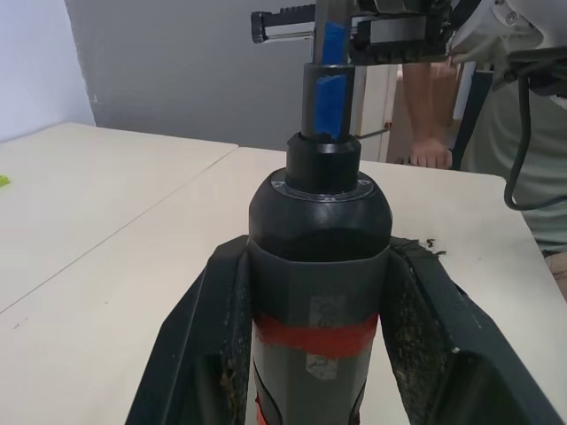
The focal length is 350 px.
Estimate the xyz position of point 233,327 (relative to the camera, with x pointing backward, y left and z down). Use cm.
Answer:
(-6.3, 0.9, 2.0)

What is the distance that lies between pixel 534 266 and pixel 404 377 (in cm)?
29.9

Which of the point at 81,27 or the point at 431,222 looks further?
the point at 81,27

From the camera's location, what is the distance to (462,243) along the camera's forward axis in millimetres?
331

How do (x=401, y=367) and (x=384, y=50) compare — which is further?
(x=384, y=50)

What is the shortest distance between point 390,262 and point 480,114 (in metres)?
0.913

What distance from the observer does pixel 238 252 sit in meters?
0.082

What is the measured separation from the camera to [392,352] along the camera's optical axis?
0.269 ft

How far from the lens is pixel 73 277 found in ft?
0.936

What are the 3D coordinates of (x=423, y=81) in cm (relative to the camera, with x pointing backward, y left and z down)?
(-78.7, -31.6, -30.4)

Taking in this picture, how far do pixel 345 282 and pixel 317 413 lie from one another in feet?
0.133

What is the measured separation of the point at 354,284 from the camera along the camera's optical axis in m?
0.075

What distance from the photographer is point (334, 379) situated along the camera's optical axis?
3.37 inches

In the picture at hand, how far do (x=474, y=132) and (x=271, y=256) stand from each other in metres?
0.931

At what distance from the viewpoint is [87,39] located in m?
0.683

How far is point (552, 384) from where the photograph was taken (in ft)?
0.670

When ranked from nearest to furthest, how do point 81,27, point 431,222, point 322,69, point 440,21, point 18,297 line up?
point 322,69 < point 440,21 < point 18,297 < point 431,222 < point 81,27

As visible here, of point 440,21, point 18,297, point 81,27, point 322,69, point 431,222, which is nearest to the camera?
point 322,69

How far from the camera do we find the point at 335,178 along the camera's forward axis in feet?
0.237

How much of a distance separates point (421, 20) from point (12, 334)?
0.297m

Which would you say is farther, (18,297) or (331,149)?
(18,297)

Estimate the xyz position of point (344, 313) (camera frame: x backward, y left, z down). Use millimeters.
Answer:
(-77, -13, 22)

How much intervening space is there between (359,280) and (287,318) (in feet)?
0.060
